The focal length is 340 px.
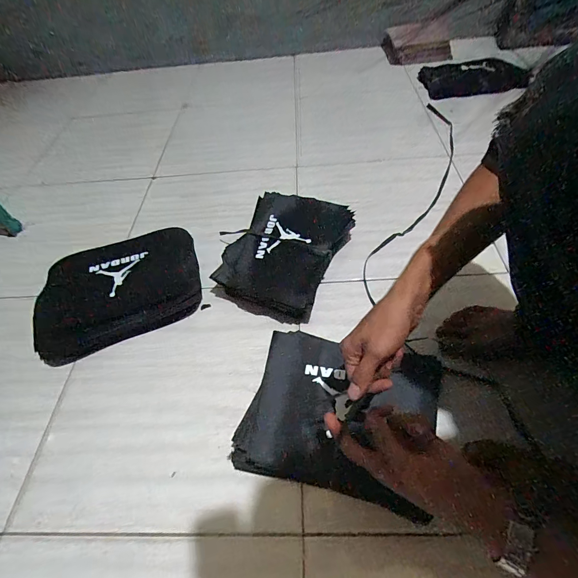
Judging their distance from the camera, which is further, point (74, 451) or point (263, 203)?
point (263, 203)

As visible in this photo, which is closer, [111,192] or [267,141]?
[111,192]

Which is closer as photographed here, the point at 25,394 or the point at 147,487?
the point at 147,487

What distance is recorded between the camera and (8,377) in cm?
58.1

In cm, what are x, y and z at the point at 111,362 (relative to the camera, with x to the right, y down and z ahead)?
(-30.8, 12.8, 58.5)

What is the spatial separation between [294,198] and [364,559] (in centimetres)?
61.0

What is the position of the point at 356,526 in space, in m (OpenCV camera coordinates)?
(0.084, 0.298, 0.425)

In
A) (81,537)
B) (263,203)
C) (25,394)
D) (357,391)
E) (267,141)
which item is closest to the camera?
(357,391)

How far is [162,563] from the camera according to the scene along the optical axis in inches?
16.28

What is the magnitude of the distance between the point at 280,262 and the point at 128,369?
1.078 ft

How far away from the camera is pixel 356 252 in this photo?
2.254 ft

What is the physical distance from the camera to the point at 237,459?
0.466 metres

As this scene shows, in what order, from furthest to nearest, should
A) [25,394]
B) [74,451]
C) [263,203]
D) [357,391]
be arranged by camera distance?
[263,203]
[25,394]
[74,451]
[357,391]

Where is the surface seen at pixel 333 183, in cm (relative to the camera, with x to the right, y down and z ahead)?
(11.2, -26.8, 85.6)

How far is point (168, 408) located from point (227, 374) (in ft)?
0.346

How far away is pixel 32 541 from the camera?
43.4 centimetres

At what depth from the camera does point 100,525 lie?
443 millimetres

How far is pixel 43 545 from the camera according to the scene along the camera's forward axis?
43.2cm

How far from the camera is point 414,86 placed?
1066 mm

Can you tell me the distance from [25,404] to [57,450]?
0.349 ft

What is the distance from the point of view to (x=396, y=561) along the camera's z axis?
15.75 inches

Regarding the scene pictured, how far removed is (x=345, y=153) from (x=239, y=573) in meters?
1.098

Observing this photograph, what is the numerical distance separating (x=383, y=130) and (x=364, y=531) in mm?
1121
